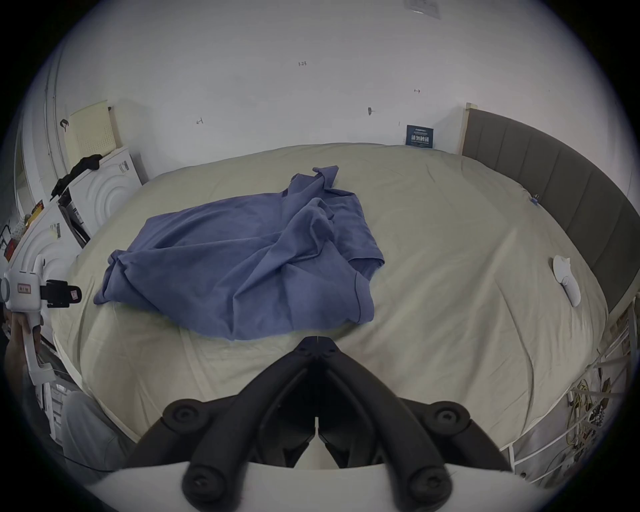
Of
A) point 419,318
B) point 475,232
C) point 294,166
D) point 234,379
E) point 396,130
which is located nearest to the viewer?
point 234,379

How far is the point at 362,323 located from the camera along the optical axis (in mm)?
201

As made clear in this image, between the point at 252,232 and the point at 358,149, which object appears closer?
the point at 252,232

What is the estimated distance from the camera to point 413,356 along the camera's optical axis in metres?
0.169

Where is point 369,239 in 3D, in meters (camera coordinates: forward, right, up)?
(0.289, 0.077, 0.027)

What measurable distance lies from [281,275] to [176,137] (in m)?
1.329

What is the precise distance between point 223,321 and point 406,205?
39.2 centimetres

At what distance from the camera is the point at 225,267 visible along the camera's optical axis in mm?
234

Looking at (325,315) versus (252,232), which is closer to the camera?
(325,315)

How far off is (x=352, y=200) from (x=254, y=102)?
2.966 feet

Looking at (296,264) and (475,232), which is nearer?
(296,264)

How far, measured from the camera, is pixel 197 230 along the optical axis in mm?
344

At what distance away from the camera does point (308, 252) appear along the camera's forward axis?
22.4 cm

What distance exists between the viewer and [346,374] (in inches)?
2.71

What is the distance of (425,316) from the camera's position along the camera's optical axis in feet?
0.656

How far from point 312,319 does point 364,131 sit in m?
1.042

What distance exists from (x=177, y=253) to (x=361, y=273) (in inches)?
10.40

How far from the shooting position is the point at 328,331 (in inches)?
7.69

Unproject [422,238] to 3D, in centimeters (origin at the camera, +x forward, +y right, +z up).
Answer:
(29.6, 17.6, 3.1)

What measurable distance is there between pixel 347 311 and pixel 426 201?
13.52 inches

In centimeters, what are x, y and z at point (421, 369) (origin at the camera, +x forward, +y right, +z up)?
(15.7, 10.6, -11.8)

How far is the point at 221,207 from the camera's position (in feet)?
1.301

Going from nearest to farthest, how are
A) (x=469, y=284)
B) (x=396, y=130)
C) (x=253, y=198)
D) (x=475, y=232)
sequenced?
(x=469, y=284) → (x=475, y=232) → (x=253, y=198) → (x=396, y=130)
